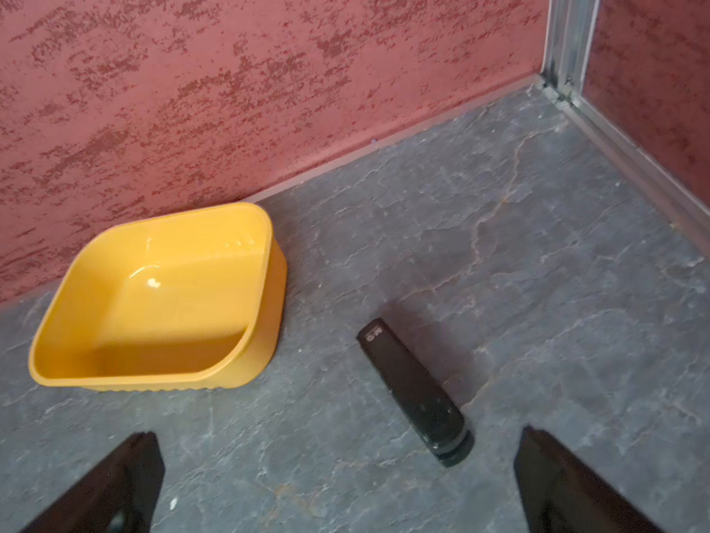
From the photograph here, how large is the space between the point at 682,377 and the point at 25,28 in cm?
57.0

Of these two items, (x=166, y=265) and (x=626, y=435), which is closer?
(x=626, y=435)

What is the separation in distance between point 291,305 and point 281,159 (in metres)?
0.193

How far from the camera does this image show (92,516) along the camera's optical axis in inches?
2.79

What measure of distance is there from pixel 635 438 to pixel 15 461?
1.769 feet

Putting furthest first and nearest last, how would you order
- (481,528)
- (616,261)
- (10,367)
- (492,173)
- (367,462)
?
(10,367) → (492,173) → (616,261) → (367,462) → (481,528)

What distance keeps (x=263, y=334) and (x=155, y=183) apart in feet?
0.857

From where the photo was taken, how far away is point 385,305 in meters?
0.352

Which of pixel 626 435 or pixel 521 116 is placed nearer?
pixel 626 435

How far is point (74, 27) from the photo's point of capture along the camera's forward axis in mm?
312

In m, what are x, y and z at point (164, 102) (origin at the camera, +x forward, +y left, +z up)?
(0.382, 0.203, 0.164)

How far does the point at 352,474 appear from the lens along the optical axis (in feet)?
0.960

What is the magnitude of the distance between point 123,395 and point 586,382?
1.354 ft

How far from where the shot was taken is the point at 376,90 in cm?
43.8

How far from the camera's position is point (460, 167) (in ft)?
1.331

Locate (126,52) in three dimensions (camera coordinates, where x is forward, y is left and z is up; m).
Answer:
(0.337, 0.218, 0.191)

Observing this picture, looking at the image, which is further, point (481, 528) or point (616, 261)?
point (616, 261)

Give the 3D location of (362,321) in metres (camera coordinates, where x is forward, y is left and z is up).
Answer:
(0.351, -0.006, -0.045)

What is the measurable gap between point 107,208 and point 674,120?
2.048 ft

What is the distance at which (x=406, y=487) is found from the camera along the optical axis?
280 millimetres

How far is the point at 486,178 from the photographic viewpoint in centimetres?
38.9

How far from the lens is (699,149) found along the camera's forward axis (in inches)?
13.69

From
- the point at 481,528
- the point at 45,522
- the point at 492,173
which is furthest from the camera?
the point at 492,173
